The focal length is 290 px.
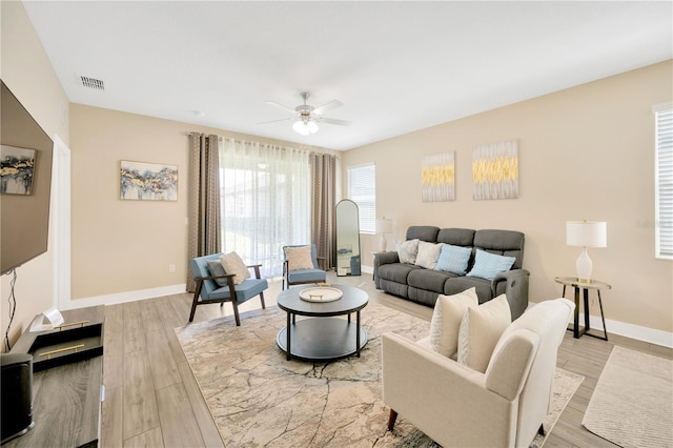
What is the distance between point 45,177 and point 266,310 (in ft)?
8.97

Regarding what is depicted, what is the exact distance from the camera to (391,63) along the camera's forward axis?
287 centimetres

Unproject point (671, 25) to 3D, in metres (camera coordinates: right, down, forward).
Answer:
(2.70, -1.60, 2.31)

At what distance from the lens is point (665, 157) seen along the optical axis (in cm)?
288

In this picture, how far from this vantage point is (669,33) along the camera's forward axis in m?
2.41

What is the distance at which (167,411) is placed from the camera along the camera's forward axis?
6.44 feet

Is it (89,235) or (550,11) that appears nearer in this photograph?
(550,11)

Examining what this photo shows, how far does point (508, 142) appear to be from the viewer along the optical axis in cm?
399

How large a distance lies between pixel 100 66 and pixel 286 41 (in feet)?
6.69

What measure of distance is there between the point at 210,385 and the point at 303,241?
403 cm

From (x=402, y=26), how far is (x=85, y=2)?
2.36 metres

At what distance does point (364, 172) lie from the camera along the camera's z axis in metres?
6.44

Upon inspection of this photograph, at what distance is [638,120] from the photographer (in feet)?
9.80

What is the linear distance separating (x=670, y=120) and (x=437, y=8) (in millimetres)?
2730

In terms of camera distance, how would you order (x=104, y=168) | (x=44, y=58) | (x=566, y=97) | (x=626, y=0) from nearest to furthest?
(x=626, y=0)
(x=44, y=58)
(x=566, y=97)
(x=104, y=168)

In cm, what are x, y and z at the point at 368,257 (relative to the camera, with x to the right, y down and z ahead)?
(71, 74, 638)

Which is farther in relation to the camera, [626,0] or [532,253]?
[532,253]

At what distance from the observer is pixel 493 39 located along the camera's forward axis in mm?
2473

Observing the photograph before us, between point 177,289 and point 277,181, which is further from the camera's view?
point 277,181

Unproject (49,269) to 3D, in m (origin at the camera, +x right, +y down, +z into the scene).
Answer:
(-2.88, 0.46, 2.88)

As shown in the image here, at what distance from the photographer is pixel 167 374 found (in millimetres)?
2396

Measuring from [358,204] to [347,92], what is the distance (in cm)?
331

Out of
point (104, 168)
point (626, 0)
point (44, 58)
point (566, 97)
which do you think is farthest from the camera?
point (104, 168)
